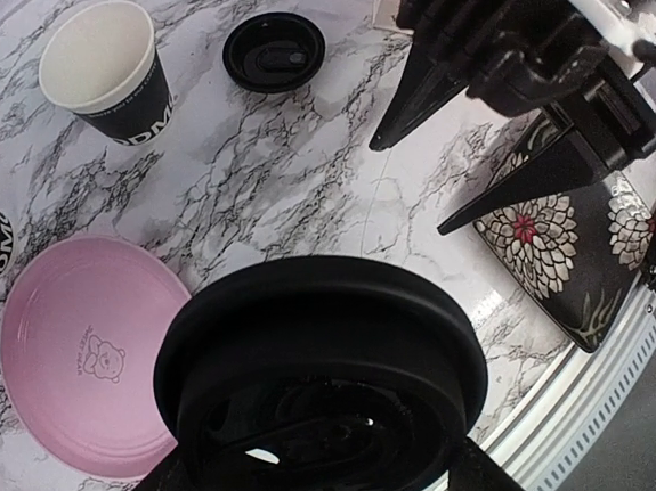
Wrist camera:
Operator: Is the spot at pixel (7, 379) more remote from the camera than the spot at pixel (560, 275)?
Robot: No
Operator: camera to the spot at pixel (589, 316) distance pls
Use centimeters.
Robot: 31.3
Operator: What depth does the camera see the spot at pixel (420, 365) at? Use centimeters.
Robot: 6.9
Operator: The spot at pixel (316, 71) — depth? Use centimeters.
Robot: 30.9
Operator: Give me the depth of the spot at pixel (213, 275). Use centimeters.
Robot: 29.6
